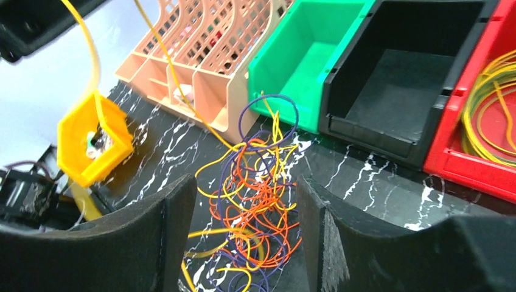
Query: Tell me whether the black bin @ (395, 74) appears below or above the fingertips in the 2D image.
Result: Above.
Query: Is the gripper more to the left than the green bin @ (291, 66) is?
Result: yep
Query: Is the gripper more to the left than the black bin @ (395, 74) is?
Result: yep
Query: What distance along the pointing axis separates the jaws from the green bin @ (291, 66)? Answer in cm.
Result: About 29 centimetres.
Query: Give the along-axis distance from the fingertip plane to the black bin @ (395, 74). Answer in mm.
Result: 216 millimetres.
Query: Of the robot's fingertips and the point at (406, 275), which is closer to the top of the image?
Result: The robot's fingertips.
